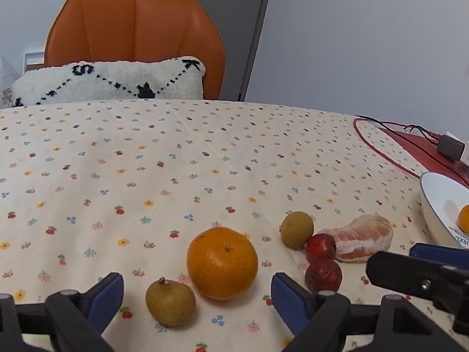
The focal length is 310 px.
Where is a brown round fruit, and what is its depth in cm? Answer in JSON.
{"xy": [170, 302], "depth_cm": 15.0}
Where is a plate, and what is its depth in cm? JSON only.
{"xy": [446, 197], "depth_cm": 31.7}
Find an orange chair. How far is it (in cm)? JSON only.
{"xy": [135, 40], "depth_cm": 73.2}
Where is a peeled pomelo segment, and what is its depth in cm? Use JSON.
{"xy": [360, 237], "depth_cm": 22.2}
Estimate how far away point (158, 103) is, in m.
0.402
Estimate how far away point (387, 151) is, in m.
0.444
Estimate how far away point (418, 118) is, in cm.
83.1
